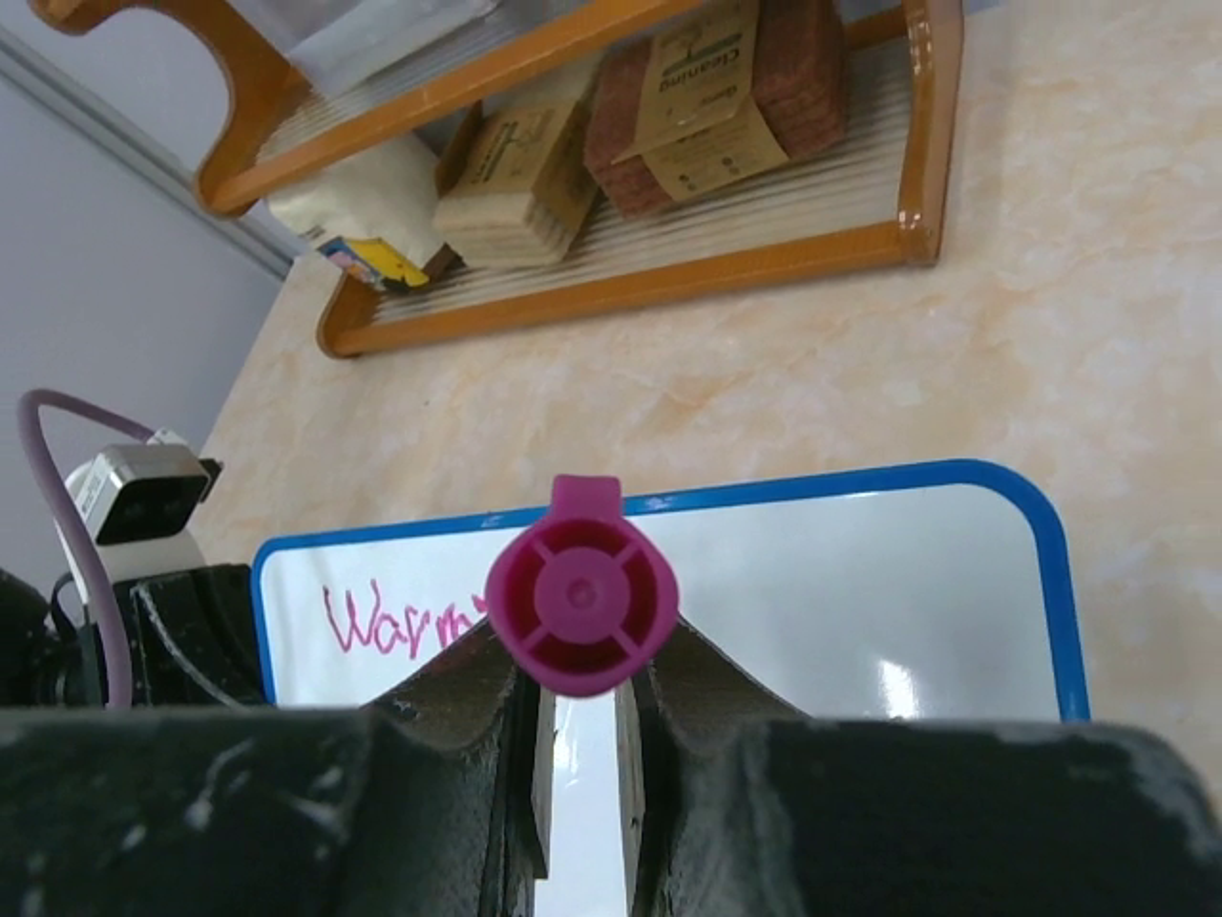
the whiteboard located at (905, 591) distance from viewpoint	7.1 inches
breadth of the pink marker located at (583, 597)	0.7 inches
